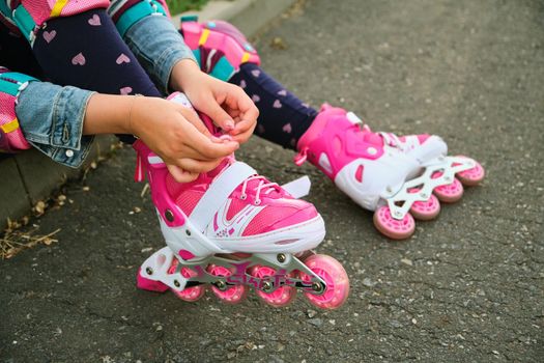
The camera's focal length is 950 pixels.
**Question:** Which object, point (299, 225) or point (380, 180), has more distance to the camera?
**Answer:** point (380, 180)

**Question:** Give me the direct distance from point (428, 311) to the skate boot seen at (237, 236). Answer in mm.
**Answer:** roughly 285 millimeters

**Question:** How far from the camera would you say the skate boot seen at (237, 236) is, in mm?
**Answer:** roughly 1154 millimeters

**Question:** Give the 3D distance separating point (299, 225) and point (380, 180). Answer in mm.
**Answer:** roughly 278 millimeters

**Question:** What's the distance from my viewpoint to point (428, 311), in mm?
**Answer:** roughly 1250 millimeters

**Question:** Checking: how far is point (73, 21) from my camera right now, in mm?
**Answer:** roughly 1140 millimeters

